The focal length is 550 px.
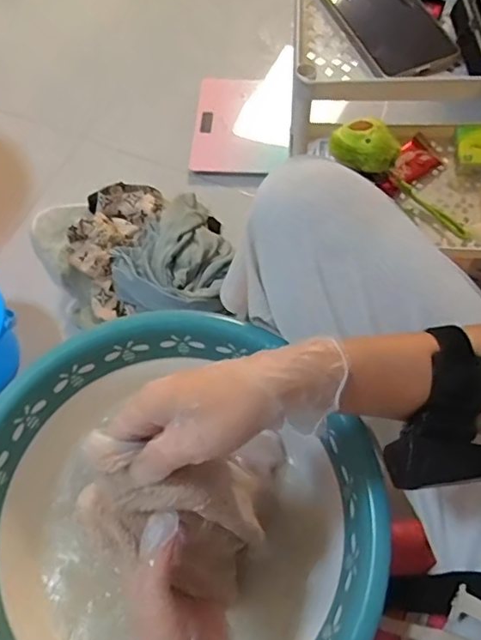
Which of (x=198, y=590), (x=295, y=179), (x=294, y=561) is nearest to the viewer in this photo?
(x=198, y=590)

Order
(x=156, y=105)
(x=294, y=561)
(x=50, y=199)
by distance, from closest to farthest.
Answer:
(x=294, y=561) → (x=50, y=199) → (x=156, y=105)

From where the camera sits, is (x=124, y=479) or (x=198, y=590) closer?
(x=124, y=479)

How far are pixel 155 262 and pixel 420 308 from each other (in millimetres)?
526

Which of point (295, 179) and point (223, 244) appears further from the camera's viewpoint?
point (223, 244)

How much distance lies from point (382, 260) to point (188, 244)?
1.727ft

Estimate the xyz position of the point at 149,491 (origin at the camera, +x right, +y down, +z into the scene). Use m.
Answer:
(-0.057, 0.105, 0.340)

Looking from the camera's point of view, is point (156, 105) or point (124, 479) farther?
point (156, 105)

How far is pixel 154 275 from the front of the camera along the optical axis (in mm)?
869

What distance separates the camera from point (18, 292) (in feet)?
4.172

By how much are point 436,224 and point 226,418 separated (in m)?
0.507

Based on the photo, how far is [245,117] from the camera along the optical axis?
116.8 cm

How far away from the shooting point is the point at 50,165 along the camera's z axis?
3.960 ft

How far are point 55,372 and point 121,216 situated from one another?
540 mm

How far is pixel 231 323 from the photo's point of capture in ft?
1.768

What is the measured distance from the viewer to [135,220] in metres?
0.999

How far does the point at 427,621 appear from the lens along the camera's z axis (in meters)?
0.469

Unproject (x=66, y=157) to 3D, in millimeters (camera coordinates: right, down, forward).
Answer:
(-378, -353, 1199)

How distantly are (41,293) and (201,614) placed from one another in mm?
1045

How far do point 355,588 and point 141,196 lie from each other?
76.7cm

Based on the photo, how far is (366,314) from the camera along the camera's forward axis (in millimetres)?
443

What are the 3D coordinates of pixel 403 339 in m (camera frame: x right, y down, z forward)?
(0.103, 0.012, 0.351)

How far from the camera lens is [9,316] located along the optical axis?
2.971ft
